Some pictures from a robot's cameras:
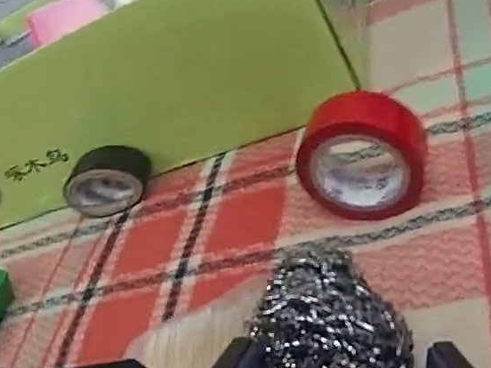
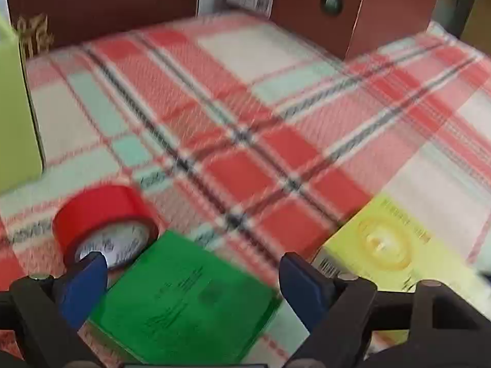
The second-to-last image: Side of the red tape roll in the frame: right.
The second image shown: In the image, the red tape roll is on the left.
